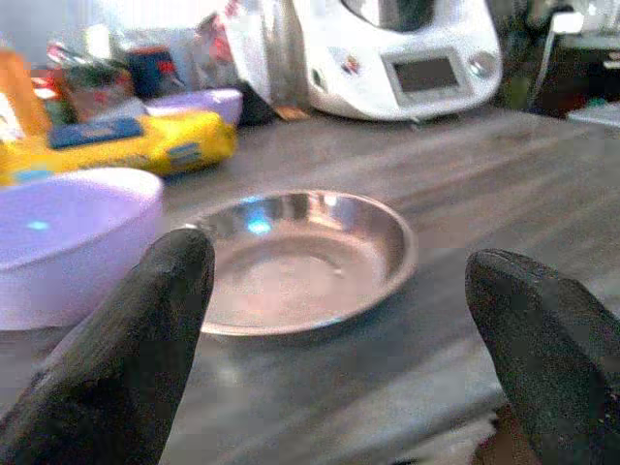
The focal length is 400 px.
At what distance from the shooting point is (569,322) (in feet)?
0.220

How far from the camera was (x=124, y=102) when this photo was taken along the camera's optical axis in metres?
0.566

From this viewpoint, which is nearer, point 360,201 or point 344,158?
point 360,201

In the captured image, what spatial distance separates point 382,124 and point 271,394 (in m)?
0.478

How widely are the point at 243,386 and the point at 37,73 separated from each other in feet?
1.797

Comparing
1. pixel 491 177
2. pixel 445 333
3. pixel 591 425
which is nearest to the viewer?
pixel 591 425

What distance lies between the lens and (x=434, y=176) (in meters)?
0.386

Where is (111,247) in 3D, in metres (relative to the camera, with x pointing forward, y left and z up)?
(0.204, 0.106, -0.009)

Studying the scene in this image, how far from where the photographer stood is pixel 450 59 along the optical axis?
0.567 metres

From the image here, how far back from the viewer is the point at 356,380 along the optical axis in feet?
0.591

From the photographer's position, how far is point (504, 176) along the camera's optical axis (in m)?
0.370

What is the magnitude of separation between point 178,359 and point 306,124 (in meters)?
0.578

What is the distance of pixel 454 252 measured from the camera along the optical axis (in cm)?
26.2

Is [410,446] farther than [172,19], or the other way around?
[172,19]

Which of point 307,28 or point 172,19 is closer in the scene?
point 307,28

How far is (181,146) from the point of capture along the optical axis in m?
0.416

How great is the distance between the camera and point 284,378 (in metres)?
0.184

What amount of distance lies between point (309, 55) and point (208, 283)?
55.3 centimetres

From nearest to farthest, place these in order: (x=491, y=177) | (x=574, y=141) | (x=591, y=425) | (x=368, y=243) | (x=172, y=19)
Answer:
(x=591, y=425)
(x=368, y=243)
(x=491, y=177)
(x=574, y=141)
(x=172, y=19)

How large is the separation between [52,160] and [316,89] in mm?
382

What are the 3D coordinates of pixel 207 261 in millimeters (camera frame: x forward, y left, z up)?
(96, 26, -8)

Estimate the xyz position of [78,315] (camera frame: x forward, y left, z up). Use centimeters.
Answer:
(21.4, 12.9, -4.7)

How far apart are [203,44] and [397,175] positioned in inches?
17.92
